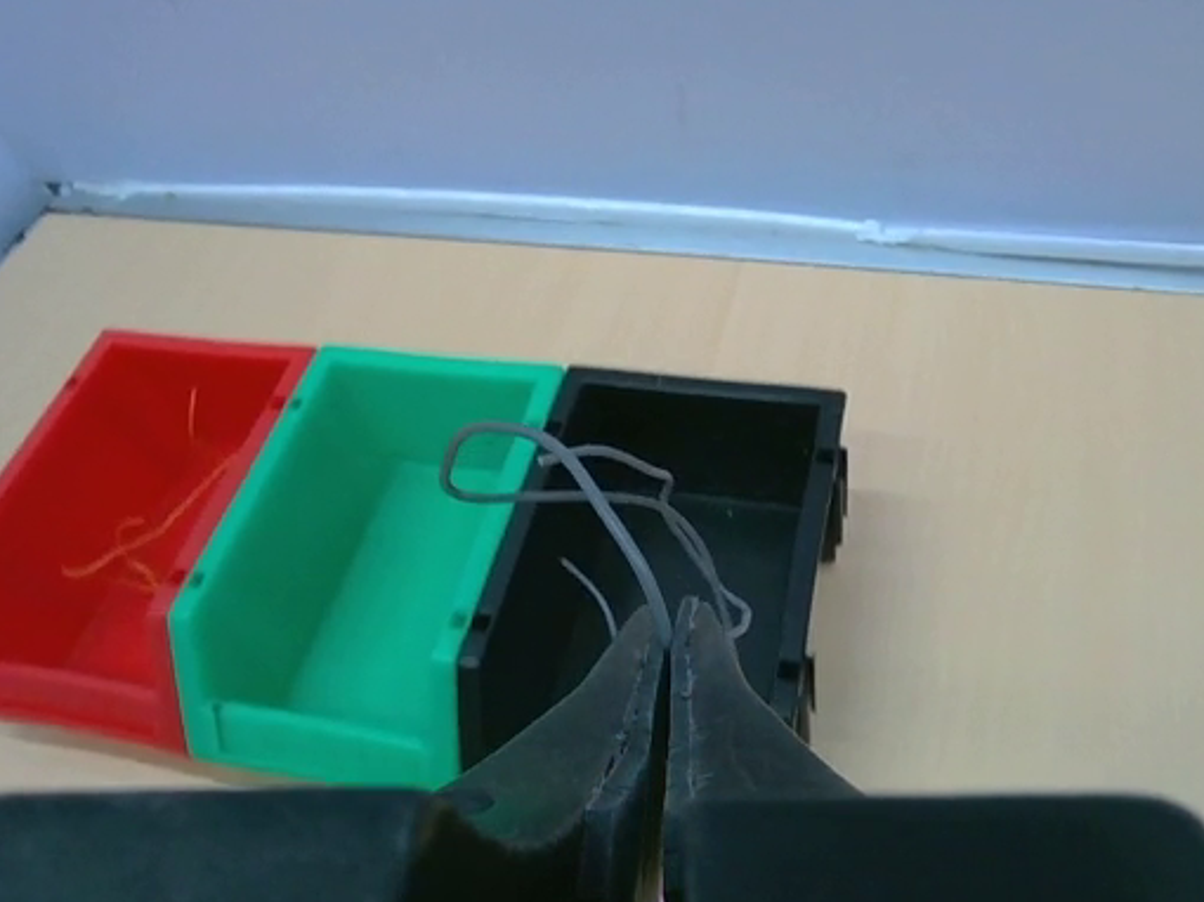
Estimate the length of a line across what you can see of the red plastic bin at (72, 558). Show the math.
Real size ≈ 17.7 cm
Edges: (43, 721), (166, 336)
Apparent size = √((166 - 43)² + (721 - 336)²) = 404 px
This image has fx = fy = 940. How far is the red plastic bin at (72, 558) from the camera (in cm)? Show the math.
Depth = focal length · real size / apparent size = 940 · 17.7 / 404 = 41.2 cm
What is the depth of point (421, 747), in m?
0.35
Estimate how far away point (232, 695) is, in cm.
37.6
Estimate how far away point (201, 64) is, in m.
0.56
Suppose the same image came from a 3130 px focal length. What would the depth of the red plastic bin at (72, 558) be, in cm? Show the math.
Depth = focal length · real size / apparent size = 3130 · 17.7 / 404 = 137.1 cm
